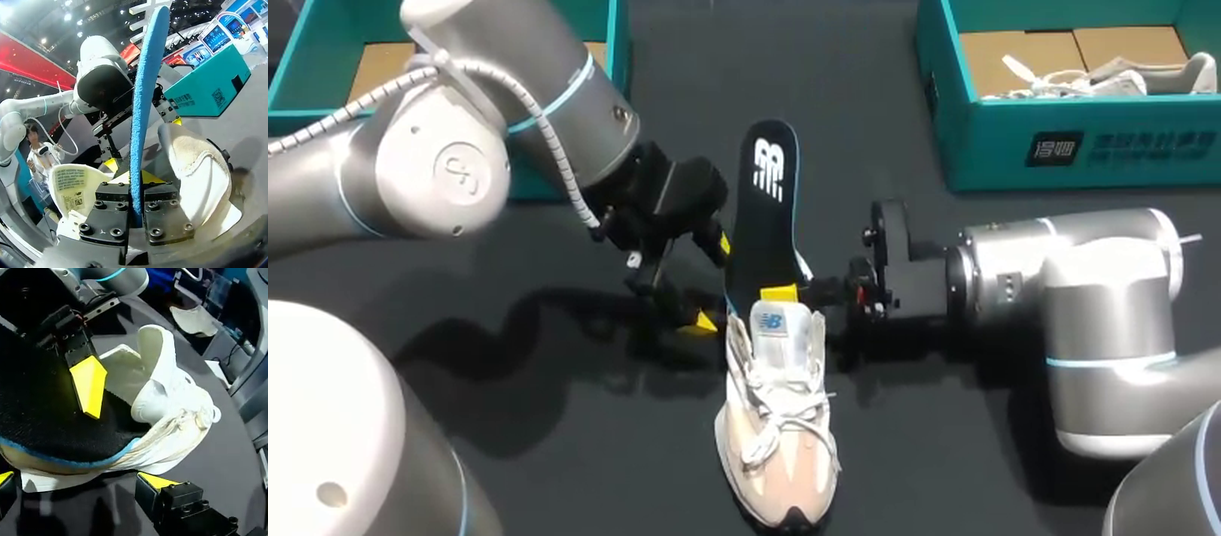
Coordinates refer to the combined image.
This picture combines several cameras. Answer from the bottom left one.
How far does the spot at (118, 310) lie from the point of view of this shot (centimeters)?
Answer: Around 46.0 centimeters.
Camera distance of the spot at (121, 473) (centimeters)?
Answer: Around 18.7 centimeters.
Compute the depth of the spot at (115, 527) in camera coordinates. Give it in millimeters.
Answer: Around 146 millimeters.
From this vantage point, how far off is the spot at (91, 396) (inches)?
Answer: Around 4.0 inches.
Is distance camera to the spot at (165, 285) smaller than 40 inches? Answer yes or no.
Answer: No.
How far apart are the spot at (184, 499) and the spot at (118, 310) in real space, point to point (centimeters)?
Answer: Around 51.3 centimeters.
